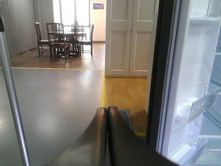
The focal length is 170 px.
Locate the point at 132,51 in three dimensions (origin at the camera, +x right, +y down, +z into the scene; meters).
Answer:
(0.523, -0.477, 3.381)

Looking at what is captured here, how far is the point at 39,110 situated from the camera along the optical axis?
213.4 cm

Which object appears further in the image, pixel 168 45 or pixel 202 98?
pixel 202 98

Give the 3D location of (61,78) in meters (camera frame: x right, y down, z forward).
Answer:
(-0.884, 0.070, 3.360)

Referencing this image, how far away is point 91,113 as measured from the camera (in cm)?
206.4

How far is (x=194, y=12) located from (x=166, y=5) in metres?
0.103

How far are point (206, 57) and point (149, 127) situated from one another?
414 mm

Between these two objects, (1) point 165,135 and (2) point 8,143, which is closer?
(1) point 165,135

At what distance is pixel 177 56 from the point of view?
1.967ft

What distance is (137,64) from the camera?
3467mm

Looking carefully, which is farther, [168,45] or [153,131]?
[153,131]

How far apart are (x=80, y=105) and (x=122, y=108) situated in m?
0.567

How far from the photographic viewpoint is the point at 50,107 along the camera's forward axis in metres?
2.220

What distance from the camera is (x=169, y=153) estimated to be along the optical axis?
75.1cm

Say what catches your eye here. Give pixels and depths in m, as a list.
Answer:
- white cupboard (127, 38): 3.318 m

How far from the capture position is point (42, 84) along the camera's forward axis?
305.9 centimetres

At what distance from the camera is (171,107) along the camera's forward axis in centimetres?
64.5

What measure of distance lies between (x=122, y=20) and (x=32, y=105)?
7.051ft
